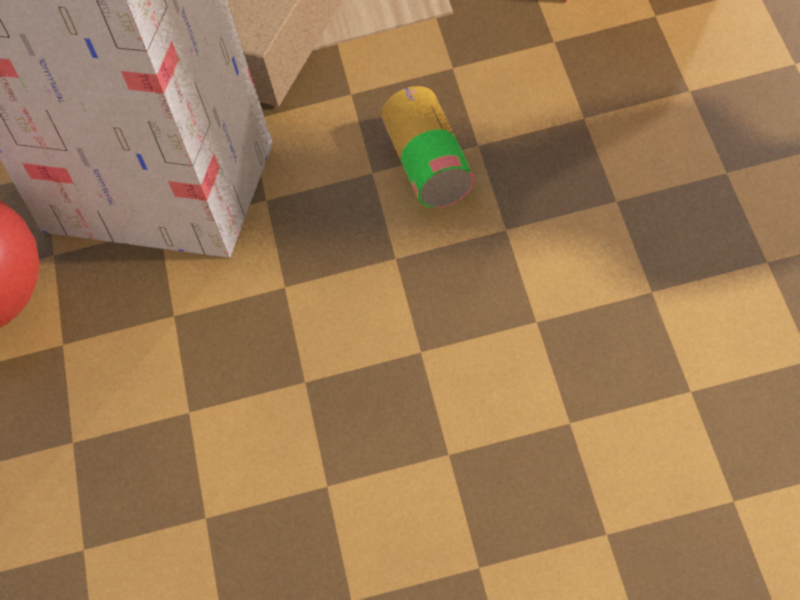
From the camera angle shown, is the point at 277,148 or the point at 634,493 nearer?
the point at 634,493

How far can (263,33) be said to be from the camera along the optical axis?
0.658 m

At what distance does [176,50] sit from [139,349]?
134mm

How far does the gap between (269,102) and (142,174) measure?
0.101 meters

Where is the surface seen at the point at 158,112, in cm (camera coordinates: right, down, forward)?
(-9.2, -7.2, 55.8)

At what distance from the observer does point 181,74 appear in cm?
55.9

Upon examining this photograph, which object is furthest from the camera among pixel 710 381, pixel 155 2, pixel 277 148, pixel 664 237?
pixel 277 148

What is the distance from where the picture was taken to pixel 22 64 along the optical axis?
1.815 feet

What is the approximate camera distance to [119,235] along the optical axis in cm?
64.3

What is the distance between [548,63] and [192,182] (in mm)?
184

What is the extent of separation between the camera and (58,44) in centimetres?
53.7

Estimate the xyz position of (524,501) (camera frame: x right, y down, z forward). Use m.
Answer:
(0.047, 0.077, 0.554)

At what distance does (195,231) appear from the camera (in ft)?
2.048

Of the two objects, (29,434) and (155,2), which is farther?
(29,434)

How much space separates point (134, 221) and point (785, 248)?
10.84 inches

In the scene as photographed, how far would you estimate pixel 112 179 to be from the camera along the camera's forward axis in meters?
0.606

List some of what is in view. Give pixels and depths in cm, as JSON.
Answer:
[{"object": "battery", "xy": [427, 147], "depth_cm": 62.2}]

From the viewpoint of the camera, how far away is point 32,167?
2.012 ft
